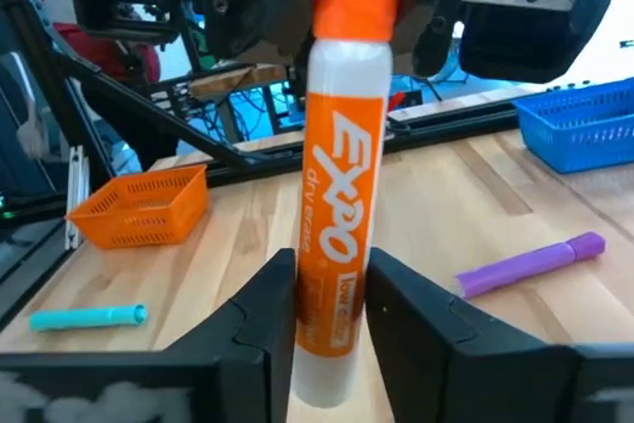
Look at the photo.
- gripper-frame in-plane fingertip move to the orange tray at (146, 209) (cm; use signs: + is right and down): -18.7, 11.4
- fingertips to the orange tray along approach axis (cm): 32.8
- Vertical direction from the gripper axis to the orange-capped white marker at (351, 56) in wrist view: up
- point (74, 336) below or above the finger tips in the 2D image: below
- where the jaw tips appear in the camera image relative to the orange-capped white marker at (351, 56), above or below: below
